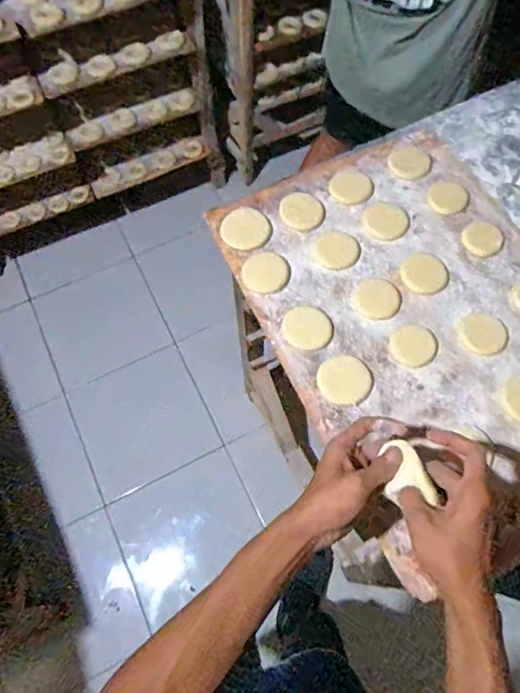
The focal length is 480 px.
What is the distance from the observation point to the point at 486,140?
0.80 m

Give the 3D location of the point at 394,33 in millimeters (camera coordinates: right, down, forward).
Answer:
(258, -603, 933)

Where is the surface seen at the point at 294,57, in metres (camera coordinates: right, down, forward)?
(0.108, -0.903, 1.515)

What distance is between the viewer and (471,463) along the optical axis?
432mm

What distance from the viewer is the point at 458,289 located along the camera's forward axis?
683 mm

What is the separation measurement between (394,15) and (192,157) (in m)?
0.87

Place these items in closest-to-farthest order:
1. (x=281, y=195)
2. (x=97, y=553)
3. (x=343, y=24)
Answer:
(x=281, y=195) < (x=343, y=24) < (x=97, y=553)

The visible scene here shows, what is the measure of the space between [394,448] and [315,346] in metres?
0.22

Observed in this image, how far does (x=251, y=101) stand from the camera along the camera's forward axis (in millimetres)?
1578

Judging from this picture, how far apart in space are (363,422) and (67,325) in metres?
1.60

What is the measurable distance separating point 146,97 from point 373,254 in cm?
106.8

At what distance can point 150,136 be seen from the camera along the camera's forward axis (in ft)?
5.06

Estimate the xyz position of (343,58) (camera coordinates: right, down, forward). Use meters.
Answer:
(0.180, -0.618, 1.040)

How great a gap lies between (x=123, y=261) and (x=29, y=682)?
4.201 ft

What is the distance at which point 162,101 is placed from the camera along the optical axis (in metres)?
1.46

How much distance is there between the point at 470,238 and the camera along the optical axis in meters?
0.71

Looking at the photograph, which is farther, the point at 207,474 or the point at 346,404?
the point at 207,474

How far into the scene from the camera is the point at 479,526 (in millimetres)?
410

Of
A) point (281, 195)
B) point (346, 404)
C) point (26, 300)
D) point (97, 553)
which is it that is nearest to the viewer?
point (346, 404)

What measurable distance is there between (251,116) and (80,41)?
57.6 cm

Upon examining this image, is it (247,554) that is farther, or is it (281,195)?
(281,195)

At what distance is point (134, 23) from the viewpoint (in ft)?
4.07

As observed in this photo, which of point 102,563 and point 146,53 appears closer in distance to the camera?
point 146,53
